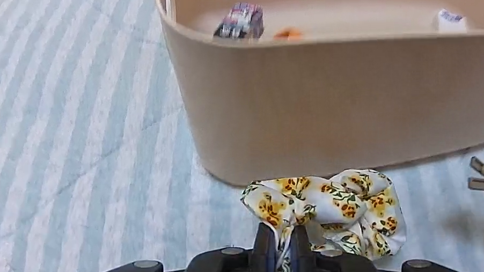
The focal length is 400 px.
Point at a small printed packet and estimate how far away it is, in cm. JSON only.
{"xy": [240, 21], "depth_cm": 30.9}
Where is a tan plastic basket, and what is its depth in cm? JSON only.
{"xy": [367, 104], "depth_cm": 18.6}
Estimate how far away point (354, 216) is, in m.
0.148
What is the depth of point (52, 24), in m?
0.309
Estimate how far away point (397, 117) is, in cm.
20.2
